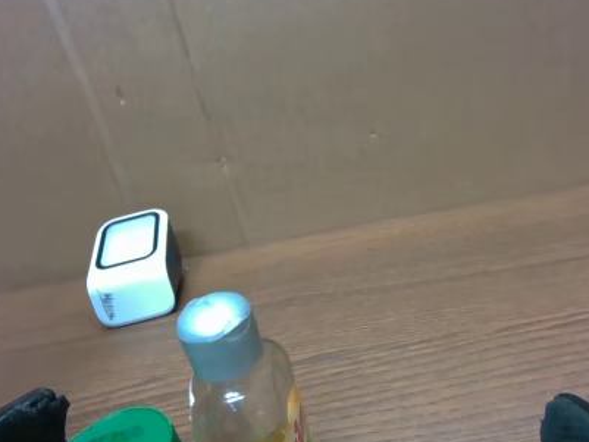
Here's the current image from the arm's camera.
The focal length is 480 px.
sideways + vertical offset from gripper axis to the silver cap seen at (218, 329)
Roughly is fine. left 4 centimeters, down 4 centimeters
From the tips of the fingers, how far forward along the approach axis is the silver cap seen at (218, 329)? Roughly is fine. 8 centimeters
